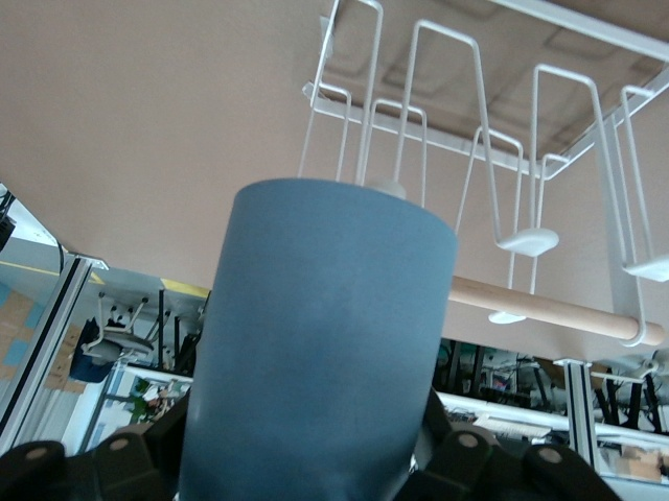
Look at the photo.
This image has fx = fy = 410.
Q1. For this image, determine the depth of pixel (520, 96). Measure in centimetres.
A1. ~31.0cm

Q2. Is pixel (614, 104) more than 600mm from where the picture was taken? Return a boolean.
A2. False

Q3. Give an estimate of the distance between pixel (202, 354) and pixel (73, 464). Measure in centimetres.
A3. ~4.1cm

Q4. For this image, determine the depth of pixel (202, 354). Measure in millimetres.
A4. ~111mm

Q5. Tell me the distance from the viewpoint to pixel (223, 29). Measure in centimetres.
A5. ~29.6cm

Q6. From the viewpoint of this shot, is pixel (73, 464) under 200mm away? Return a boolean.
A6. True

